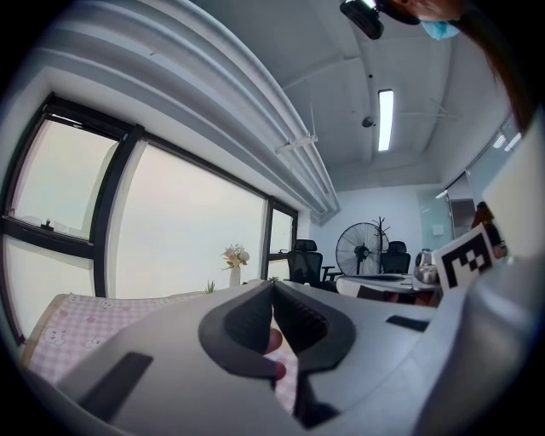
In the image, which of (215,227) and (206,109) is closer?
(206,109)

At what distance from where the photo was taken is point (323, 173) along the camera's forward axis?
156.4cm

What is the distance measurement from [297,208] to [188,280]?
2081 mm

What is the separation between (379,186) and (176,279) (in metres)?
4.17

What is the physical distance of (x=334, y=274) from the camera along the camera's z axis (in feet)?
5.45

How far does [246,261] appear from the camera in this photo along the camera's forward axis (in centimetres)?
82.7

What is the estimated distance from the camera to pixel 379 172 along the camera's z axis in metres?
2.72

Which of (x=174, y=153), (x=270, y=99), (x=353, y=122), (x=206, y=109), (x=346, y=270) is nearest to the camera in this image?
(x=270, y=99)

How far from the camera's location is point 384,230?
242.6 cm

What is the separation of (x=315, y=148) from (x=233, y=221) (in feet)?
3.88

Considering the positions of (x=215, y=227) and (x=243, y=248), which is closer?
(x=243, y=248)

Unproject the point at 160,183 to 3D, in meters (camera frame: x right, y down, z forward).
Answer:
(-0.882, -0.271, 0.811)

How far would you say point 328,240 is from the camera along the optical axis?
308.8 cm

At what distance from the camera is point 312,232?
2.85 metres

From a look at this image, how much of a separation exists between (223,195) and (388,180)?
3801 mm

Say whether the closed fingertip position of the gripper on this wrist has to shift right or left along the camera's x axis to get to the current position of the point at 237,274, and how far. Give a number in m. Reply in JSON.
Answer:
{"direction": "left", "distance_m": 0.243}

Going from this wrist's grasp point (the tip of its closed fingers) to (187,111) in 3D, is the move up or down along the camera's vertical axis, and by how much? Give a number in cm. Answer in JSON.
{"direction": "up", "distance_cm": 80.5}

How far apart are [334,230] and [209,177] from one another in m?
2.99

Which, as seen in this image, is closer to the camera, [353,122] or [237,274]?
[237,274]

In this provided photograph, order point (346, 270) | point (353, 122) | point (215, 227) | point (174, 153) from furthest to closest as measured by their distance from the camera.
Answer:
point (353, 122), point (346, 270), point (215, 227), point (174, 153)

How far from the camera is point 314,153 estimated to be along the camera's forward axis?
1.23 metres

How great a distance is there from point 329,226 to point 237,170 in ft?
9.01

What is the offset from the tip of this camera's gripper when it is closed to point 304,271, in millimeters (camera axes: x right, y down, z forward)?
(451, 708, 1606)

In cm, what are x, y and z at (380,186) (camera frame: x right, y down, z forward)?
(276.0, -81.0, 266.5)

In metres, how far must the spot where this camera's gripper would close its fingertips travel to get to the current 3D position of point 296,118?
1.12

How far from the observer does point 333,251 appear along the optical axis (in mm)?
2952

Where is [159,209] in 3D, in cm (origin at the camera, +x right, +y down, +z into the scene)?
(-87.0, -6.1, 80.9)
